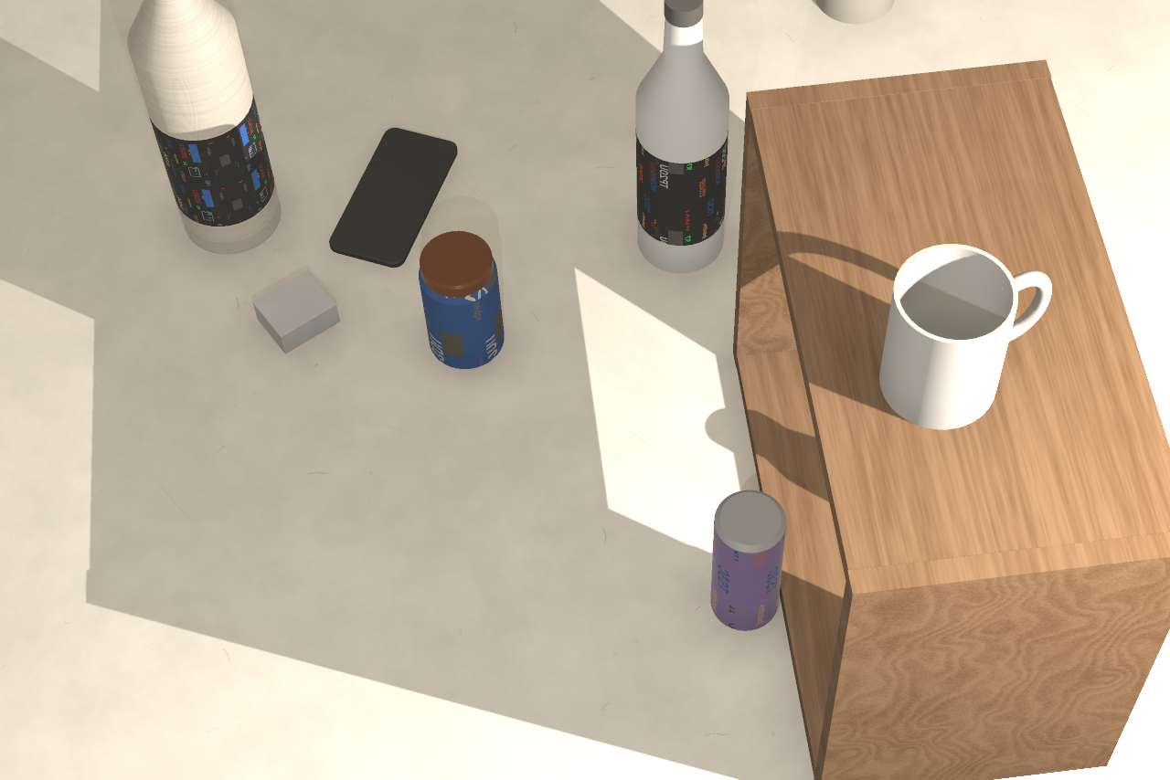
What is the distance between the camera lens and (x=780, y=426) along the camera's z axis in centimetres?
168.3

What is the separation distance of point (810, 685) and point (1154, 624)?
1.009 feet

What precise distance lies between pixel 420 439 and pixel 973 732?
0.525 metres

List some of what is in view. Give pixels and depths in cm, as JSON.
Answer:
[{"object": "phone", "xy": [393, 197], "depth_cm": 183.8}, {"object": "can", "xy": [747, 559], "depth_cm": 149.9}]

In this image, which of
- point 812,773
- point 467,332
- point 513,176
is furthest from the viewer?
point 513,176

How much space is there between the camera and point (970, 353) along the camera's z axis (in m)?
1.239

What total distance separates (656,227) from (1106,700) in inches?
22.27

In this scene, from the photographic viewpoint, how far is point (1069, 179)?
1418 mm

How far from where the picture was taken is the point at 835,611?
1.589 metres

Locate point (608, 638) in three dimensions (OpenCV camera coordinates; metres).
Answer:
(0.018, 0.194, 1.600)

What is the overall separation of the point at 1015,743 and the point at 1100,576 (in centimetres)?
24.9

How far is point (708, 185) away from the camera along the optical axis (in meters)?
1.701

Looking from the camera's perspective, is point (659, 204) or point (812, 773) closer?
point (812, 773)

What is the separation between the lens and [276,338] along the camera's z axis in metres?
1.753

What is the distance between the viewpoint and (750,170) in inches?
59.76

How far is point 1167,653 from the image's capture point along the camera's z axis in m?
1.579

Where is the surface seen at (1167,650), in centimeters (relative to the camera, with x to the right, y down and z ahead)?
(44.9, 20.1, 158.0)

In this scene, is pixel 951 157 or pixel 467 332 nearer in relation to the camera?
pixel 951 157
